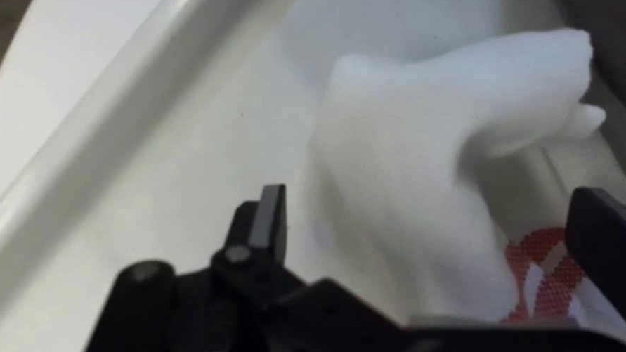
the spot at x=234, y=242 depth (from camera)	4.9 inches.
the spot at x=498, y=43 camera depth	5.4 inches.
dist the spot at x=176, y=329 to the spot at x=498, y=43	4.2 inches.
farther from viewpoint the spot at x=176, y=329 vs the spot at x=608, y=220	The spot at x=608, y=220.
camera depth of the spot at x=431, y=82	5.1 inches.
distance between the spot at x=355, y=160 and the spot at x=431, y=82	1.2 inches.
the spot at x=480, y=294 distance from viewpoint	5.3 inches.
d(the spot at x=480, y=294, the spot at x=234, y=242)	2.5 inches.
